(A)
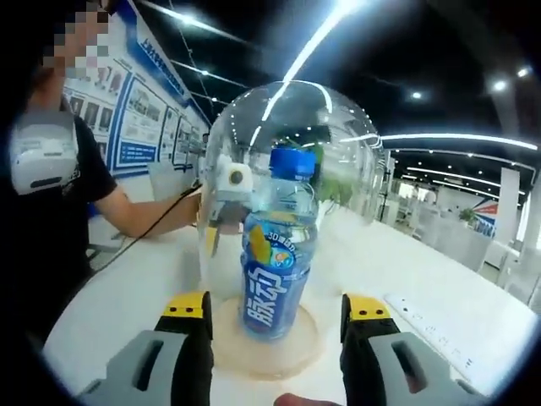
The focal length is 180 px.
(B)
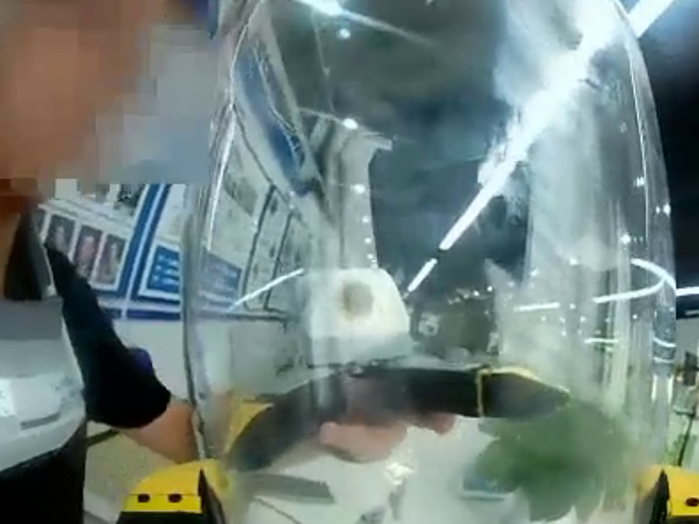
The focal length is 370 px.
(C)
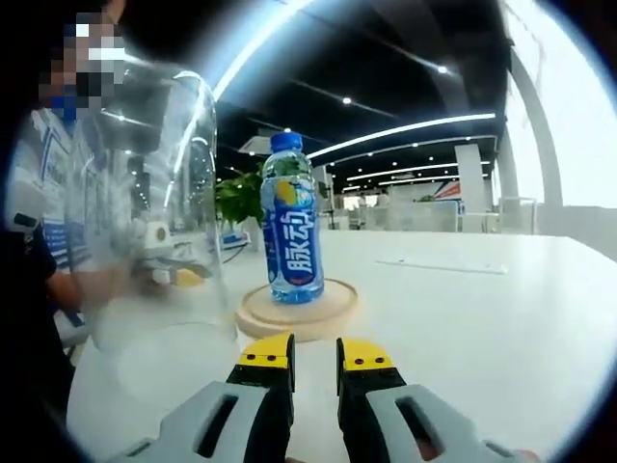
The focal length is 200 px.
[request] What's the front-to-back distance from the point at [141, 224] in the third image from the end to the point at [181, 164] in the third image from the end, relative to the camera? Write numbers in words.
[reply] Three hundred thirty-seven centimetres
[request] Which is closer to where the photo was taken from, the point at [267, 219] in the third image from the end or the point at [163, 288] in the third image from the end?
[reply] The point at [267, 219] in the third image from the end
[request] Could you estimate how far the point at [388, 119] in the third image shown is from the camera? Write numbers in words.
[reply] Three hundred nineteen centimetres
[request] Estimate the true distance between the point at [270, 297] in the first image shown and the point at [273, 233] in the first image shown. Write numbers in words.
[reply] Six centimetres
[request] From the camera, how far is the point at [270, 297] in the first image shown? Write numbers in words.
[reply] Fifteen centimetres
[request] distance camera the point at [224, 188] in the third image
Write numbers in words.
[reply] Fifty-eight centimetres
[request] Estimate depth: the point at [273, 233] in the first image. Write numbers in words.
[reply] Fourteen centimetres
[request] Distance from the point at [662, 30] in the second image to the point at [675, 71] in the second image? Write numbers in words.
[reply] Thirty-two centimetres
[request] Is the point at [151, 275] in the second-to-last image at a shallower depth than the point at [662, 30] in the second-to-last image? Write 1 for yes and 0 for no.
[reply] 0
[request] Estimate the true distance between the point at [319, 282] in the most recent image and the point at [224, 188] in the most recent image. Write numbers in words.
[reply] Forty-nine centimetres
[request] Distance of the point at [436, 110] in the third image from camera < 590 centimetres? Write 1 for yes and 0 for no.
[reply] 1
